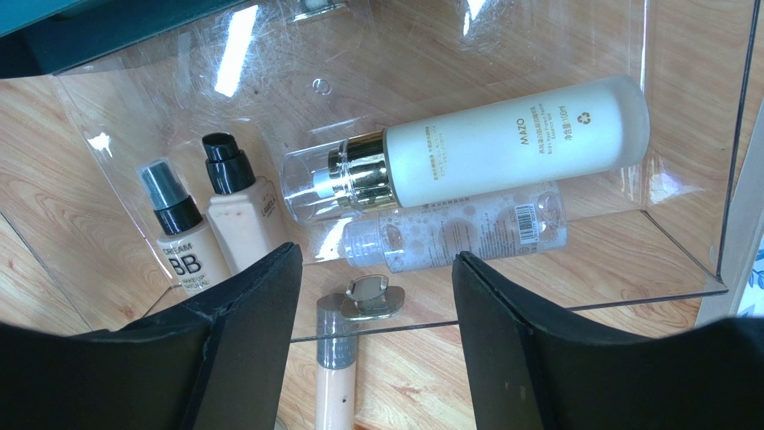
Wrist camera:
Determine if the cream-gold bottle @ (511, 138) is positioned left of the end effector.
no
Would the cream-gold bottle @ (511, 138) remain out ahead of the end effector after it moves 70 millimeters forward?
no
